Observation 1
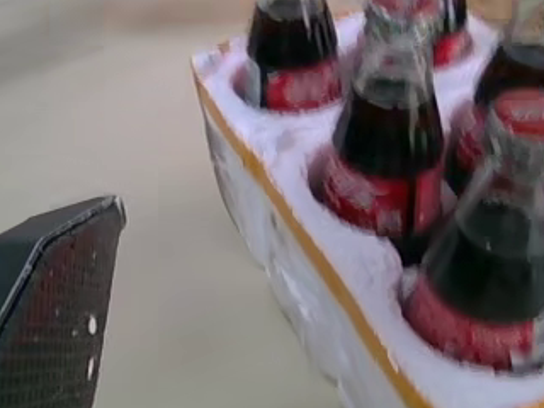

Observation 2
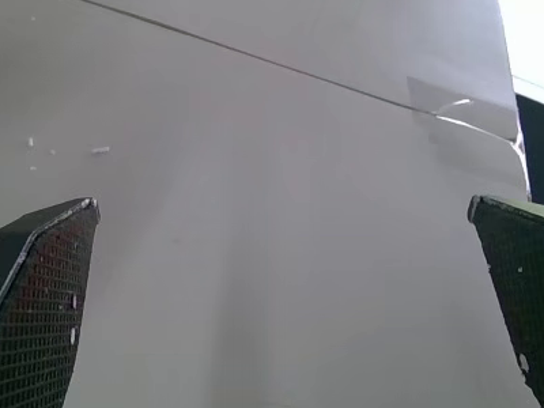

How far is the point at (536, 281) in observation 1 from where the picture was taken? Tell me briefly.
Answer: Its depth is about 21 centimeters.
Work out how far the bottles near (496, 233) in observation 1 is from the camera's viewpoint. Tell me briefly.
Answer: Roughly 21 centimeters.
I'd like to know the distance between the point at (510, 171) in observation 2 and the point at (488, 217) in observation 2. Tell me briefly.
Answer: I'd say 25 centimeters.
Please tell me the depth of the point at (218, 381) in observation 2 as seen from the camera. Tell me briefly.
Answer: Looks like 19 centimeters.
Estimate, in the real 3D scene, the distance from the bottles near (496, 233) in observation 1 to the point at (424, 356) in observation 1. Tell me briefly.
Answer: That's roughly 5 centimeters.
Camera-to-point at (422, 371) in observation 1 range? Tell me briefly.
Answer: Roughly 22 centimeters from the viewpoint.
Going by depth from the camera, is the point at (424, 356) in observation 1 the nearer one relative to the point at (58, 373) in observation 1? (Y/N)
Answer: N
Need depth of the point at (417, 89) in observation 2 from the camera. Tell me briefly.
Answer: Close to 35 centimeters.
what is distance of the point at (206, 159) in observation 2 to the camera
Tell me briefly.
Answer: 25 centimeters from the camera.
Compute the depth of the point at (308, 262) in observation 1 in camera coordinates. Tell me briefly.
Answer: 28 centimeters.
